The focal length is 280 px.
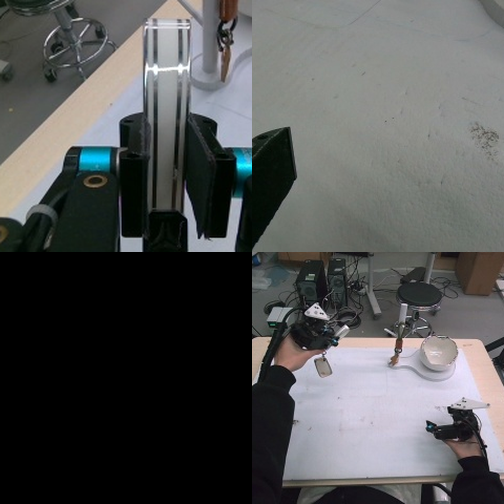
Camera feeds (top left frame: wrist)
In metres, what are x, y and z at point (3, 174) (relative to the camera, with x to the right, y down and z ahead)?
(-0.168, 0.067, 0.390)

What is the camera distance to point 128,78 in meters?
0.436

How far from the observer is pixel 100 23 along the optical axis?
1364 millimetres

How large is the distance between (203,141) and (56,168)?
0.978ft

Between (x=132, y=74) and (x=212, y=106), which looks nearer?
(x=212, y=106)

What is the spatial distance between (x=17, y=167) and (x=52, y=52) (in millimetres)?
1153

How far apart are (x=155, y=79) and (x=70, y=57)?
137.5 cm

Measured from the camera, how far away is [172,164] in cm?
9.4

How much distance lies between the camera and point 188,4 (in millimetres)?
313

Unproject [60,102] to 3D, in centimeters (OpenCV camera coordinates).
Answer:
(-30.1, -10.7, 130.1)

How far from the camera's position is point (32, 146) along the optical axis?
0.406 meters

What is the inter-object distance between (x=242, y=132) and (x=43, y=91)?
1189 millimetres

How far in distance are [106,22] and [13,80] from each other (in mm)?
591

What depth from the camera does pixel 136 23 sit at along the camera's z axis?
149.1 cm

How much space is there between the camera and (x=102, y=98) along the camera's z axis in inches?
16.70

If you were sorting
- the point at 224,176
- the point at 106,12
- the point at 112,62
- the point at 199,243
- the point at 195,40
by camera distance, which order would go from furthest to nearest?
the point at 106,12 > the point at 112,62 > the point at 195,40 > the point at 199,243 > the point at 224,176

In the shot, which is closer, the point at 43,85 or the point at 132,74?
the point at 132,74

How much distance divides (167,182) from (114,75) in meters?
0.367

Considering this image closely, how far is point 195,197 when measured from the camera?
0.087m

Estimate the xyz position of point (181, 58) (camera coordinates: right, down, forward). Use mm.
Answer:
(18, -21, 88)

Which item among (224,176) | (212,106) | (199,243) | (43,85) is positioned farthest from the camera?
(43,85)

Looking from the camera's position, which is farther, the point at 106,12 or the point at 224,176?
the point at 106,12

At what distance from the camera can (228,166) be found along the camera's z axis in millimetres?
76
